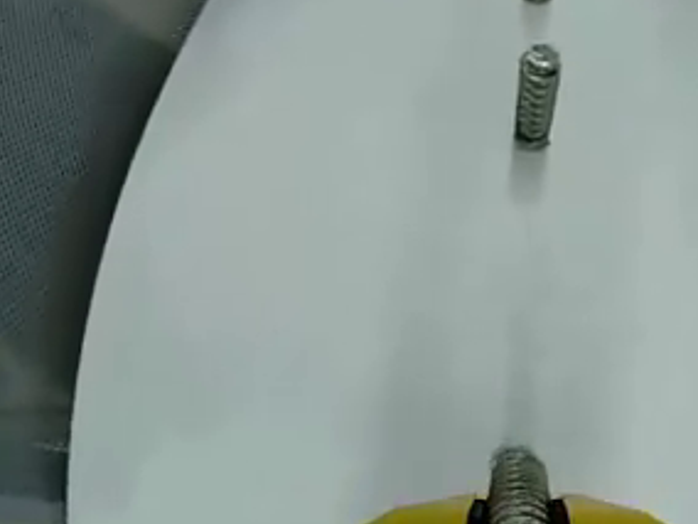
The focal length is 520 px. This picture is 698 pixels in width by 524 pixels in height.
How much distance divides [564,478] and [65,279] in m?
0.287

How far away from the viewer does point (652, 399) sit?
0.171 m

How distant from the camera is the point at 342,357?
21.0cm

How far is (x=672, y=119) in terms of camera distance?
206mm

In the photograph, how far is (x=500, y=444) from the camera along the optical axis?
18.3cm

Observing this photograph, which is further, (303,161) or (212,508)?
(303,161)

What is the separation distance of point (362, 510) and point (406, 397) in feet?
0.161

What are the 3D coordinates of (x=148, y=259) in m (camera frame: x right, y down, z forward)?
(-0.103, -0.002, 0.252)

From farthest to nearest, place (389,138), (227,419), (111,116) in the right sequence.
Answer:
(111,116), (389,138), (227,419)

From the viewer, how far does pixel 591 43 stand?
0.757 ft

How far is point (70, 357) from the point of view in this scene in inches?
10.98

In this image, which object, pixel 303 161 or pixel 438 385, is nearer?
pixel 438 385

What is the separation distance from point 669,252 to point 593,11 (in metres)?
0.145

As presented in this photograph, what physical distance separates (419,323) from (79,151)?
0.241 metres

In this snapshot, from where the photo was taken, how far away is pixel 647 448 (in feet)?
0.544

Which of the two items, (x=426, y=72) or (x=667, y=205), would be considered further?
(x=426, y=72)

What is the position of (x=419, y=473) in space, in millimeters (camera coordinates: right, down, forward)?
(24, 81, 187)

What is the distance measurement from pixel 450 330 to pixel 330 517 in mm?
90

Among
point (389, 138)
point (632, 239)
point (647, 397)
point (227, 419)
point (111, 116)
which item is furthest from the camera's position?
point (111, 116)

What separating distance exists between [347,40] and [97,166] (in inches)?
6.89

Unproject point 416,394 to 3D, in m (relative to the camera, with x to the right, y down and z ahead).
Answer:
(0.025, 0.052, 0.197)

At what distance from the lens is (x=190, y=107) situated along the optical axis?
279 millimetres

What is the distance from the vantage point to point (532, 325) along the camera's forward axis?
0.194 meters
